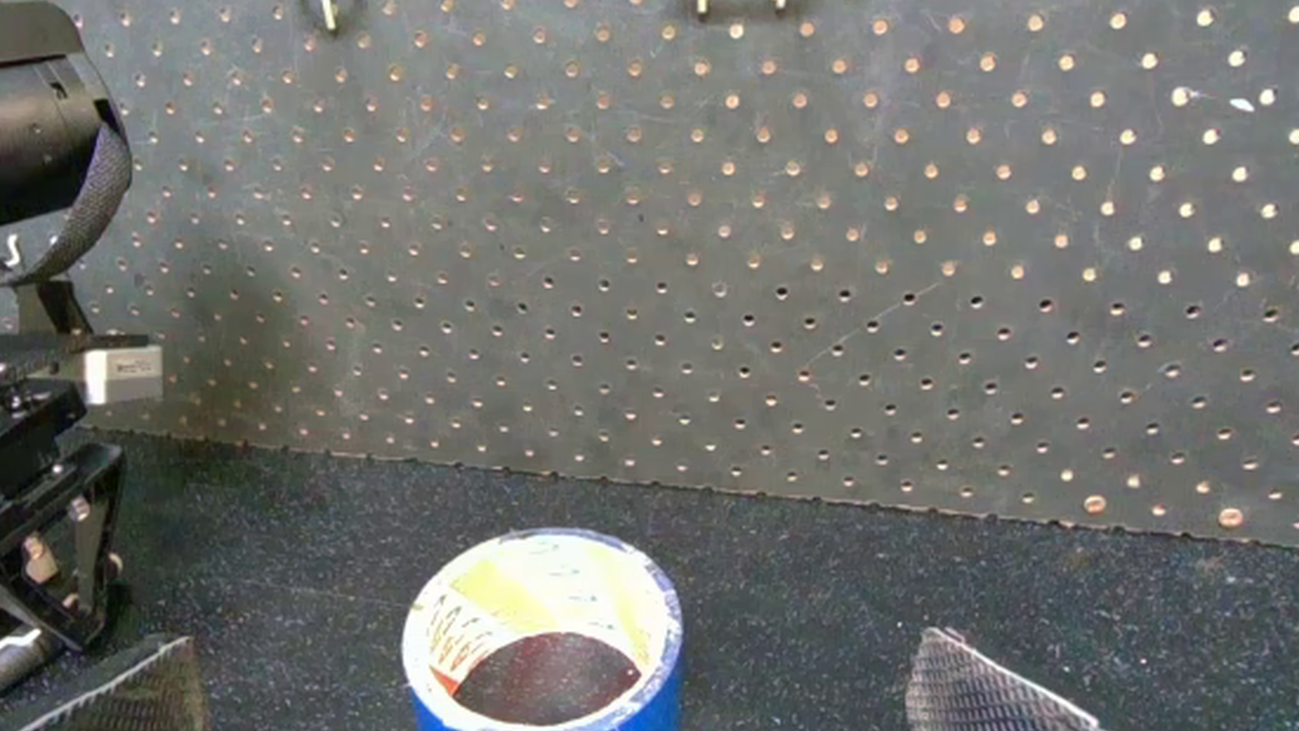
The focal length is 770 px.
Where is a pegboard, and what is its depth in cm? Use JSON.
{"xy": [852, 248], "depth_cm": 31.5}
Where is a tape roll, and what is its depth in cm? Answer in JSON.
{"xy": [543, 626], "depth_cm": 30.3}
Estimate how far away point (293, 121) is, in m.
0.349
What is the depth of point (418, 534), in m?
0.365
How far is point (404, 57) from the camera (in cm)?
32.4
